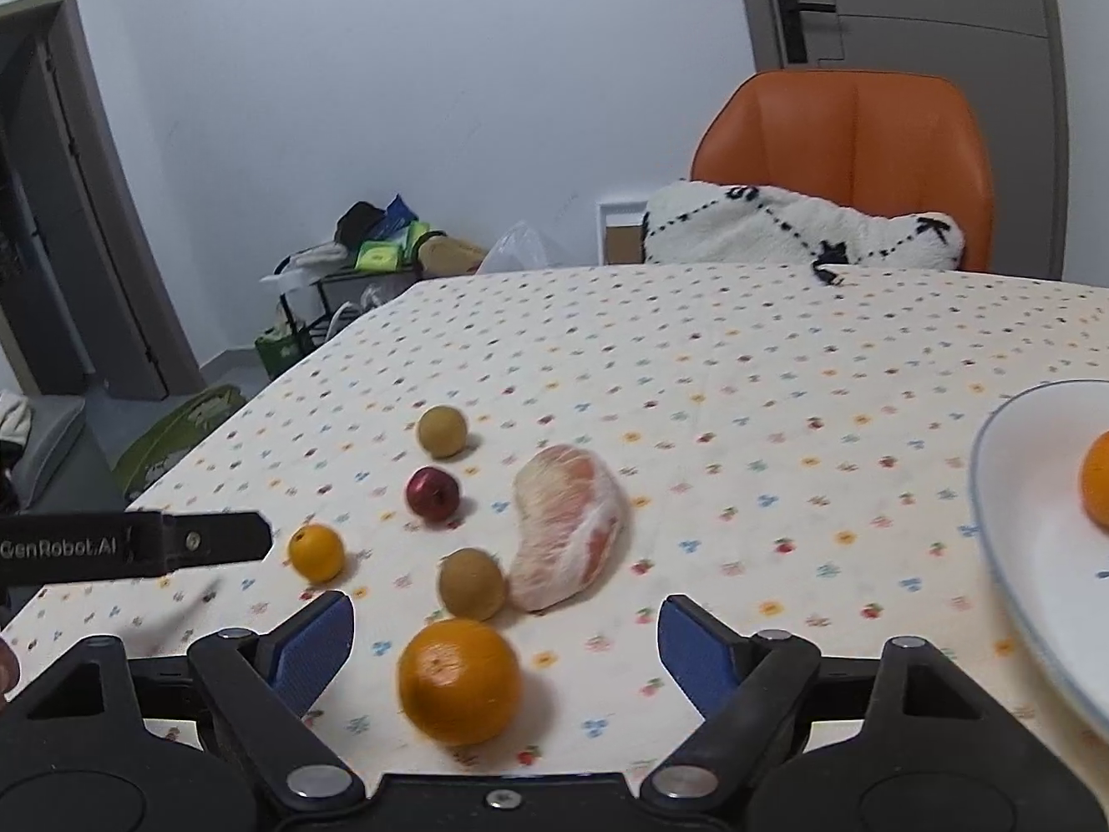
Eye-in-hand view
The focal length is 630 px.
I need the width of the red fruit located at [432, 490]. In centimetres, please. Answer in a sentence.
It's about 2.4 cm across.

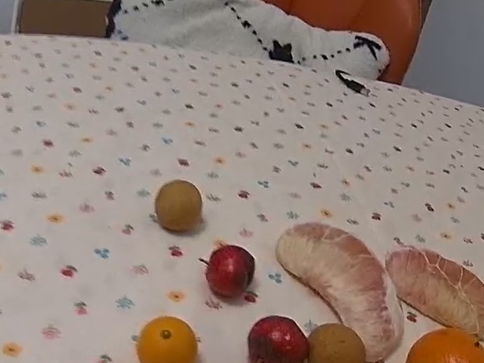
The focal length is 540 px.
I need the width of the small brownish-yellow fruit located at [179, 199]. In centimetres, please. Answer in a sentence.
It's about 2.5 cm across.

